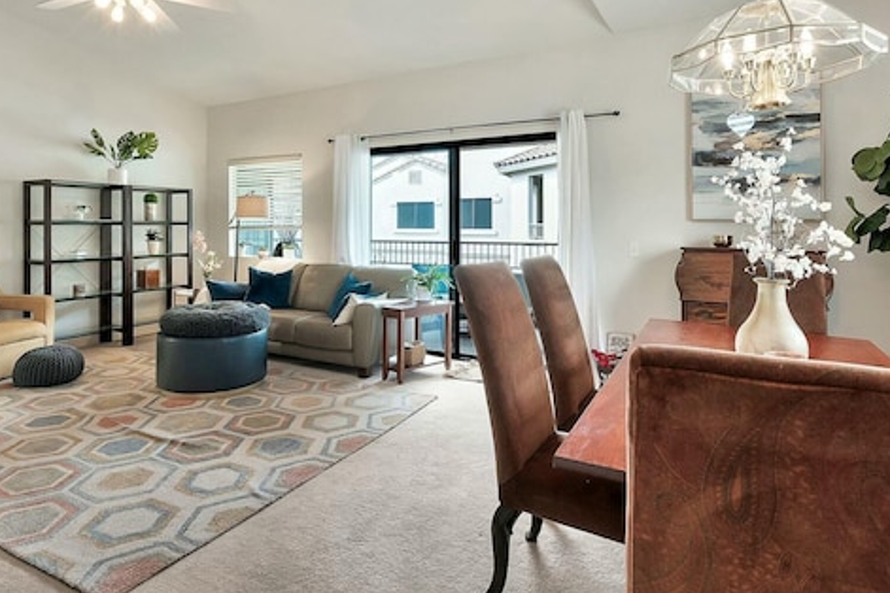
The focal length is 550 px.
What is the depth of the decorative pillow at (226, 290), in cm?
528.5
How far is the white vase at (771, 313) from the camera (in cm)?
159.7
